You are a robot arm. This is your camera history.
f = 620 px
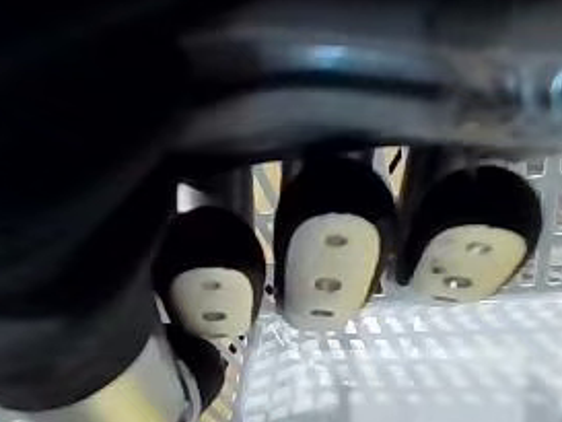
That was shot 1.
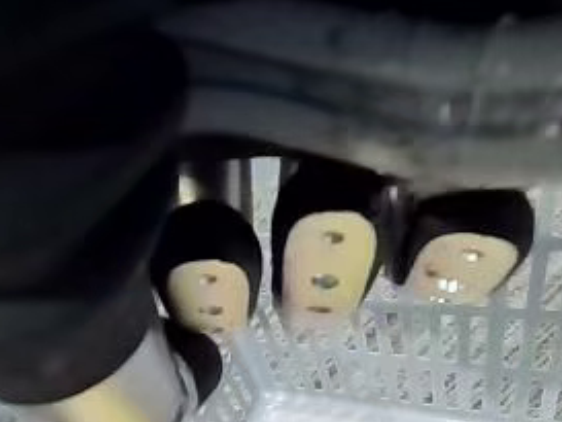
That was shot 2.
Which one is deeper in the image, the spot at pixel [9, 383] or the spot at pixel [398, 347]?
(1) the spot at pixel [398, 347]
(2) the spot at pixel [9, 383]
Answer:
1
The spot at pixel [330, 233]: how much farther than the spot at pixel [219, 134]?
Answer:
21 millimeters
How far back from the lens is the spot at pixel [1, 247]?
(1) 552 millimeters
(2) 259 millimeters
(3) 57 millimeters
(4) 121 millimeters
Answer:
3
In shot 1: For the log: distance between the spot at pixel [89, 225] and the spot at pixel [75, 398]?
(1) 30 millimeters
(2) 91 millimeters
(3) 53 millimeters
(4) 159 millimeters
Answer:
1
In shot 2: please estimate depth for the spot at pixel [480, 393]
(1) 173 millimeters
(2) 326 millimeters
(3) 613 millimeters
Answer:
2
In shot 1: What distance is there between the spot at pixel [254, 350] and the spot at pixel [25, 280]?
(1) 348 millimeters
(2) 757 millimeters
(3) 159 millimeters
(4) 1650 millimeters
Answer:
1
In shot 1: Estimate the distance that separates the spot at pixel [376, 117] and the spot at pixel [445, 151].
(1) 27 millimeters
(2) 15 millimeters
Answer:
1
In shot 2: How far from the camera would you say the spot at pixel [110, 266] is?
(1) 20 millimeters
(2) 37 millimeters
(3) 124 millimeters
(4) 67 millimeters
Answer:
4
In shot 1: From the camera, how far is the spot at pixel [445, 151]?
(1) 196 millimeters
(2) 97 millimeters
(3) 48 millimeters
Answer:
2
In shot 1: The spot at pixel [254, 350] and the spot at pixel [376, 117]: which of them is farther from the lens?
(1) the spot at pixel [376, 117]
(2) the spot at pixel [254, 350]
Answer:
2
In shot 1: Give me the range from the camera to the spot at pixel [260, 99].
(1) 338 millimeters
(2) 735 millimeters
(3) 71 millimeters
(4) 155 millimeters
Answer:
3
